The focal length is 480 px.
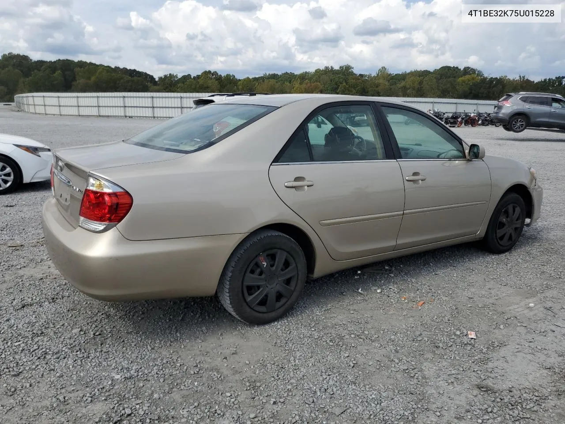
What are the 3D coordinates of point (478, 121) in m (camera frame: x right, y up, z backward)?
(13.44, 6.18, -32.69)

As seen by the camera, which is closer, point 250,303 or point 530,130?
point 250,303

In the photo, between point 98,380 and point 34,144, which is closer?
point 98,380

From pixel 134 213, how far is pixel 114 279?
1.34ft

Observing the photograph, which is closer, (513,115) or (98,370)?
(98,370)

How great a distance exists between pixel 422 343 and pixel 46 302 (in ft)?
9.14

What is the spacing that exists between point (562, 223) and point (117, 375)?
5.90 m

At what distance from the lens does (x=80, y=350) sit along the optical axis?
302 cm

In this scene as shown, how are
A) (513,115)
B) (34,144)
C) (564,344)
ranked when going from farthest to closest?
(513,115)
(34,144)
(564,344)

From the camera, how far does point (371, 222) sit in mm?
3777

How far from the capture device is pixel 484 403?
8.55ft

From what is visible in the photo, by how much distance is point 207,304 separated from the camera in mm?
3729

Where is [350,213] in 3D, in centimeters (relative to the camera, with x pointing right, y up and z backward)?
(52, -2, -362)

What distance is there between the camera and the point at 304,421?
245 cm

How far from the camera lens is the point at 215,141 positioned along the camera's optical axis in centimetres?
327

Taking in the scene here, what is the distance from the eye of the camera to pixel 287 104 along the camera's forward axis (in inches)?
143

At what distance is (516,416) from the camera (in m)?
2.51

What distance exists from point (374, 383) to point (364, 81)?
74936mm

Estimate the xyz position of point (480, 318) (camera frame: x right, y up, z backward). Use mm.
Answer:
(1485, -798, -3590)

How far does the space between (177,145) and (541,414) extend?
278cm

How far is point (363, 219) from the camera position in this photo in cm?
372

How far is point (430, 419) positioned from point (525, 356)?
1.01 metres

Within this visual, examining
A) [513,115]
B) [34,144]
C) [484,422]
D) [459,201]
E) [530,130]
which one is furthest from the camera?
[530,130]
